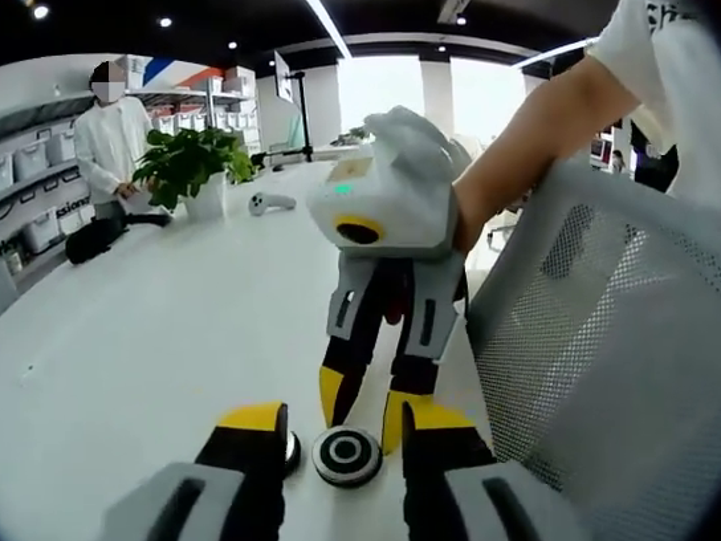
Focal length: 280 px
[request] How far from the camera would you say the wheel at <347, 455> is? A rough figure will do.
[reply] 14 cm
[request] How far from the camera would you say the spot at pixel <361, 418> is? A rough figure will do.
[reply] 19 cm
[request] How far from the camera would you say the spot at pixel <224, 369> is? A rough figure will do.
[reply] 23 cm
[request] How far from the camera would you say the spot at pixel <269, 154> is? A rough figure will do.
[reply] 183 cm
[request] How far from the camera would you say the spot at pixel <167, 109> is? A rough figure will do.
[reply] 246 cm
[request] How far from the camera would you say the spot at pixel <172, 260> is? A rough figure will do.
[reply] 47 cm
